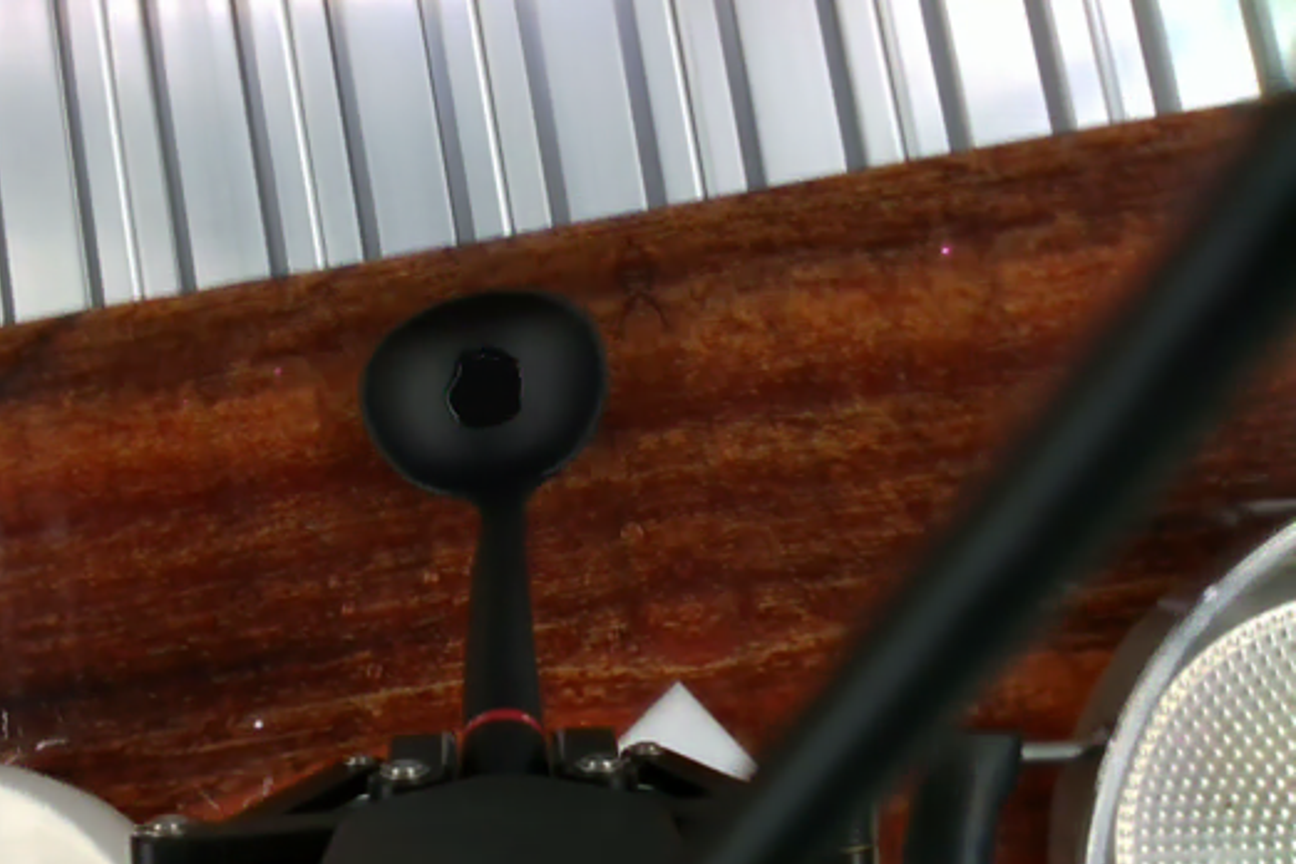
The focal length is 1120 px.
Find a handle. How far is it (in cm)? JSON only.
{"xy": [967, 783], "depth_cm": 33.0}
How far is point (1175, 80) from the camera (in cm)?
44.2
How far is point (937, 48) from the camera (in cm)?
45.3
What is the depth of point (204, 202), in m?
0.478
